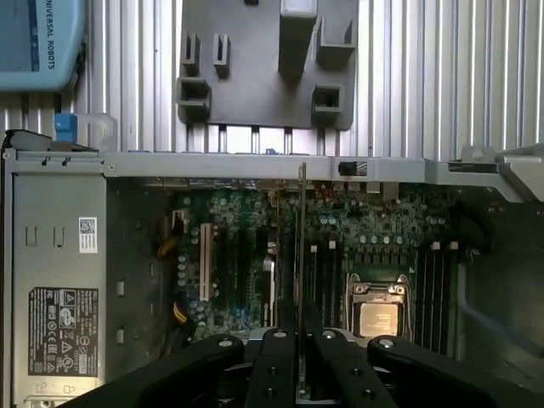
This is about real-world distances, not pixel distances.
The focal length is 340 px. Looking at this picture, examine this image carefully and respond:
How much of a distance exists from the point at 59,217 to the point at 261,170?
0.483ft

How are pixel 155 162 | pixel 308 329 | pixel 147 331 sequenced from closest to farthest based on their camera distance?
pixel 308 329 → pixel 155 162 → pixel 147 331

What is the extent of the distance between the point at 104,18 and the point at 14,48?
0.334 feet

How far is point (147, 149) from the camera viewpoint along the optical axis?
1.316ft

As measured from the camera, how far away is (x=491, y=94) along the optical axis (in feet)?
1.308

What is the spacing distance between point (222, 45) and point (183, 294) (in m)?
0.289

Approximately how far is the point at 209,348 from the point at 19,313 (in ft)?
0.710

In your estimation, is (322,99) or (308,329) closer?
(308,329)

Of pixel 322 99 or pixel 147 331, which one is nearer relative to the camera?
pixel 147 331

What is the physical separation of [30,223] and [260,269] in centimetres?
22.3

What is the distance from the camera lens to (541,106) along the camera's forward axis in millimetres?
397

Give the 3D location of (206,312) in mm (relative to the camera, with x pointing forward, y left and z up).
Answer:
(386, 74, -121)

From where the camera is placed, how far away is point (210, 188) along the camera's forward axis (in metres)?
0.381

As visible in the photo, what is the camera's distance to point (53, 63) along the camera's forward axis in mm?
361

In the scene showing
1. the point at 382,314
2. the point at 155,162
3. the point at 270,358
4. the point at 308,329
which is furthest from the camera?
the point at 382,314

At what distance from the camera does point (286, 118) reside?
0.396 metres

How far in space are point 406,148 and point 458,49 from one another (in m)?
0.135

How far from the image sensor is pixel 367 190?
1.158 feet

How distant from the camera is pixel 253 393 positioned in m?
0.074

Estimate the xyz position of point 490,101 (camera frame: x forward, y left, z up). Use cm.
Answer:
(39.9, -26.3, 12.8)

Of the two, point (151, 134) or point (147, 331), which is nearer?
point (147, 331)

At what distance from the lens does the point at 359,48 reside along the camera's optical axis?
15.69 inches

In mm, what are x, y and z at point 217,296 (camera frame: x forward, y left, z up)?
(383, 62, -101)
